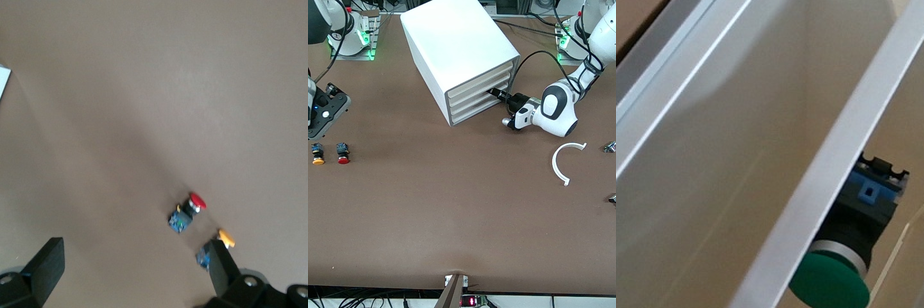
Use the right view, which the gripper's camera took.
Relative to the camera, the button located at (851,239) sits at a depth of 19.7 centimetres.
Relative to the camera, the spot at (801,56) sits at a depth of 27.0 centimetres.
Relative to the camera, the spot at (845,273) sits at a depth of 18.9 centimetres.
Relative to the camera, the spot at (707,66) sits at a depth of 17.8 centimetres.
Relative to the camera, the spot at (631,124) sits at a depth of 14.9 centimetres.
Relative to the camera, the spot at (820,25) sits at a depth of 25.4 centimetres.
